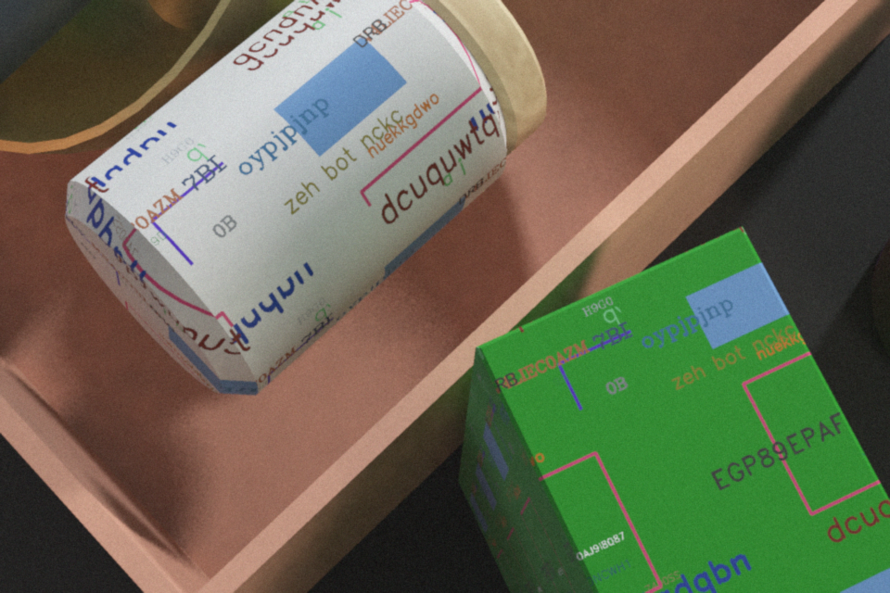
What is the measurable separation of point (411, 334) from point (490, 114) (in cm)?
12.9

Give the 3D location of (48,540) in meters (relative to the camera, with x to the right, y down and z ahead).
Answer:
(-0.125, 0.077, 0.463)

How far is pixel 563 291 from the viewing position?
378 millimetres

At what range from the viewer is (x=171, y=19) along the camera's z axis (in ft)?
1.570

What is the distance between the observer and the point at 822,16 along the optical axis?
38.0 centimetres

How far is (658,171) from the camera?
36.9 cm

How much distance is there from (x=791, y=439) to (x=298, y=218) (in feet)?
0.420

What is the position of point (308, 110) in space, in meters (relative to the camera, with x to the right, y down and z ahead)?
(-0.032, -0.044, 0.346)

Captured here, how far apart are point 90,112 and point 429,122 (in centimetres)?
15.1

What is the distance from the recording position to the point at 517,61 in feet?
1.209

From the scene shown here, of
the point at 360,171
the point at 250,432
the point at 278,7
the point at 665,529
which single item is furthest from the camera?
the point at 250,432

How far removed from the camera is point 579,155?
49.4 cm

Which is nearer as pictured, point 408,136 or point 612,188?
point 408,136

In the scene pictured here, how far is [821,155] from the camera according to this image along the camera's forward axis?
498 mm

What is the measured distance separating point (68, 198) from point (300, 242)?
6.1cm

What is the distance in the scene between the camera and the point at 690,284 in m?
0.282

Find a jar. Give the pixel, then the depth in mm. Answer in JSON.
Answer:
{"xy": [303, 175], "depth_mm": 343}
